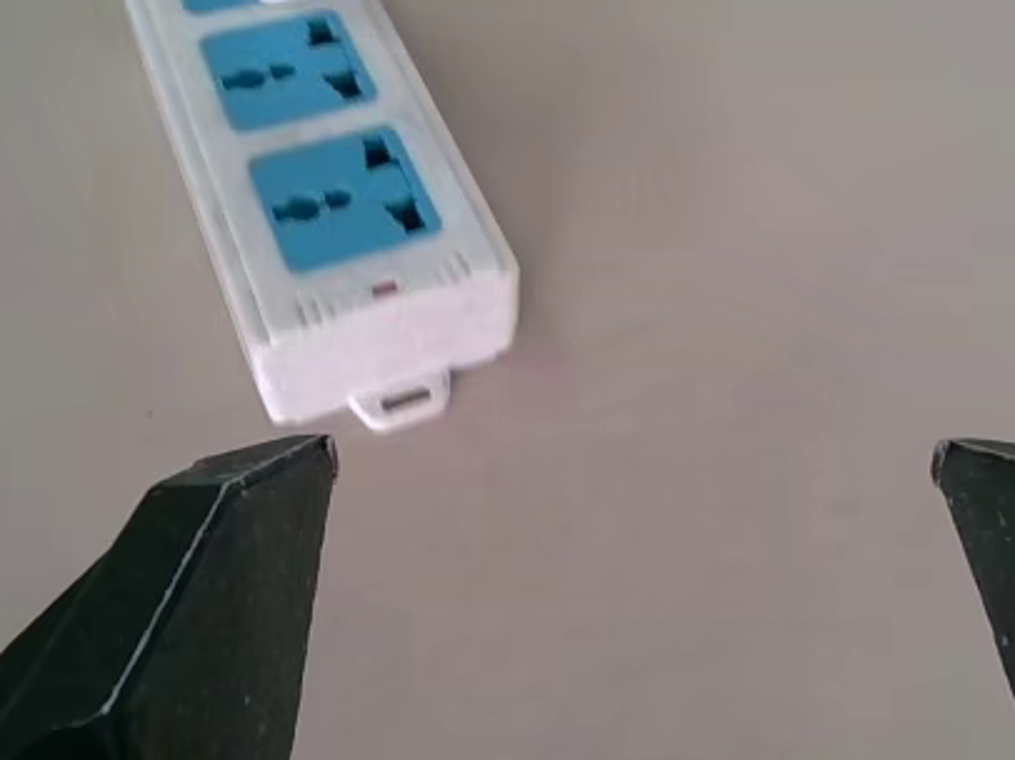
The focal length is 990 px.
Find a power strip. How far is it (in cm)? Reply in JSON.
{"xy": [363, 263], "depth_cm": 20.4}
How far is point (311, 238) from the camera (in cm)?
20.6
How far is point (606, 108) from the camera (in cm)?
28.8
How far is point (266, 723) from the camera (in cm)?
8.0
